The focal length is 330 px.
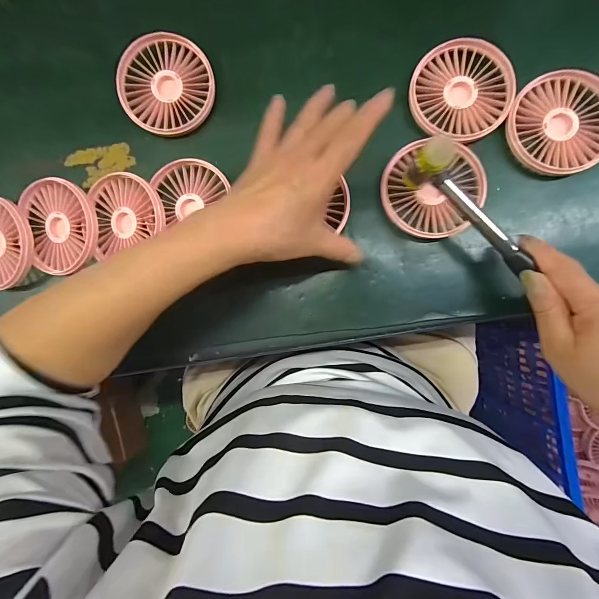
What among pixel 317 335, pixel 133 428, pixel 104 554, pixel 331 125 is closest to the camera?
pixel 104 554

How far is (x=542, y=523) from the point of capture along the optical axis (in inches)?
7.67

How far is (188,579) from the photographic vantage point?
141 mm

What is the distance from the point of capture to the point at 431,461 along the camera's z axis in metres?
0.216

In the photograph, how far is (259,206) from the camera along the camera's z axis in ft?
0.712

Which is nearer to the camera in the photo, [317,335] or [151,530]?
[151,530]

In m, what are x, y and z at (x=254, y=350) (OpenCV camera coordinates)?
(-0.043, 0.050, 0.318)

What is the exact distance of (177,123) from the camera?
316 mm

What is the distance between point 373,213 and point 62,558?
0.310 metres

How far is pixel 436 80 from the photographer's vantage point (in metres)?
0.298

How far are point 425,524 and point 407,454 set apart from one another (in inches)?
1.81

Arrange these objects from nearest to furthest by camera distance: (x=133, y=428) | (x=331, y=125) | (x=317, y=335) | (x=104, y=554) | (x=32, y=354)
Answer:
(x=104, y=554), (x=32, y=354), (x=331, y=125), (x=317, y=335), (x=133, y=428)

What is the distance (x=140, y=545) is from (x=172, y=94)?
0.355 m

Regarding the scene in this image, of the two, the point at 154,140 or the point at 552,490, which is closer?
the point at 552,490

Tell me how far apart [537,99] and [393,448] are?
1.057 ft

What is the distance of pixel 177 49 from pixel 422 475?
0.413 metres

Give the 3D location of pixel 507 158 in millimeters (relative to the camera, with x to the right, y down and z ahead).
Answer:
(191, -129, 300)

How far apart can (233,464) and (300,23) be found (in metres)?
0.388

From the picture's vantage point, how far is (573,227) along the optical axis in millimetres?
294

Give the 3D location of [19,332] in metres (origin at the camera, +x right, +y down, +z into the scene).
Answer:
(-0.178, 0.021, 0.209)

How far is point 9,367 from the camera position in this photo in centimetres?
20.3

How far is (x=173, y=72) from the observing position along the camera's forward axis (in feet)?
1.019

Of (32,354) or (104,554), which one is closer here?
(104,554)
